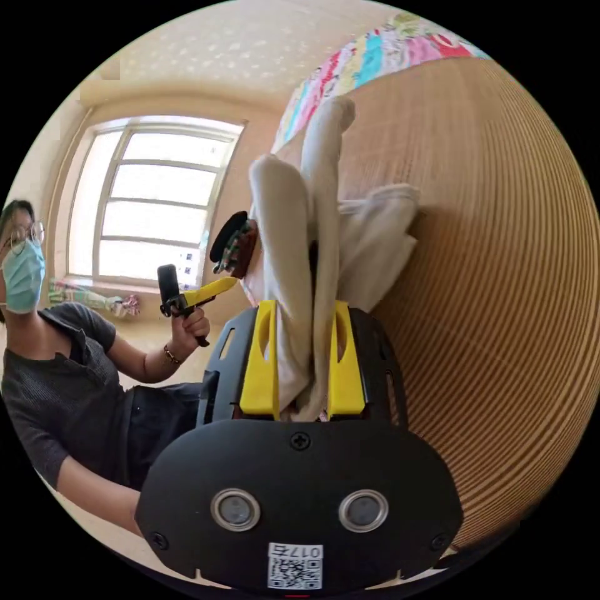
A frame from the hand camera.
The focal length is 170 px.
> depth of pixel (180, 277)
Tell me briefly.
Pixel (180, 277) sits about 1.57 m away.
